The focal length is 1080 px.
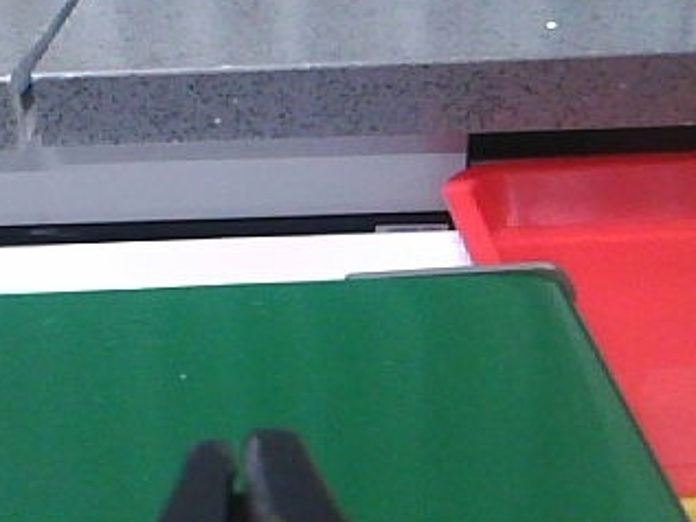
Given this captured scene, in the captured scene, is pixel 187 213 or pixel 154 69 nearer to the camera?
pixel 154 69

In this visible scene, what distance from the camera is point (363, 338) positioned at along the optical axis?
0.35 metres

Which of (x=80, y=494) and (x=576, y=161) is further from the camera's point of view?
(x=576, y=161)

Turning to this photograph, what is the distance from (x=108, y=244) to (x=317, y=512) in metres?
0.48

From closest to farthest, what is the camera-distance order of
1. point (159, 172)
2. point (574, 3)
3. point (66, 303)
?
point (66, 303) < point (159, 172) < point (574, 3)

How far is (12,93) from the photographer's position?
51.0 centimetres

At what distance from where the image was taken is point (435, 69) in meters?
0.52

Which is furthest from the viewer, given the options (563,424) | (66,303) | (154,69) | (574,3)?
(574,3)

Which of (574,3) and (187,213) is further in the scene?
(574,3)

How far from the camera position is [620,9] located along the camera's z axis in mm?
597

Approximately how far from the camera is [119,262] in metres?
0.54

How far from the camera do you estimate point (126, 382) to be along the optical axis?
33.0 centimetres

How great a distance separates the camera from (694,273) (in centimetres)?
53.6

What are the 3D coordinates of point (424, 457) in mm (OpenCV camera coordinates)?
(21, 54, 302)

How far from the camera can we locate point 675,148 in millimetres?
569

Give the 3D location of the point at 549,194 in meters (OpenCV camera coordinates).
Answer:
(0.102, -0.034, 0.564)

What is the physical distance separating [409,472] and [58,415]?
10.4 centimetres

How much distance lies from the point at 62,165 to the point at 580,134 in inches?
10.43

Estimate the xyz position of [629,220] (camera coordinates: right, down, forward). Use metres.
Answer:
(0.141, -0.021, 0.569)

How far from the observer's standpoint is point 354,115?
533 mm

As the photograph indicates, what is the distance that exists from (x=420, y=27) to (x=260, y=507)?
1.654ft

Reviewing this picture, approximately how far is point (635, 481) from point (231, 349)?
0.413 feet
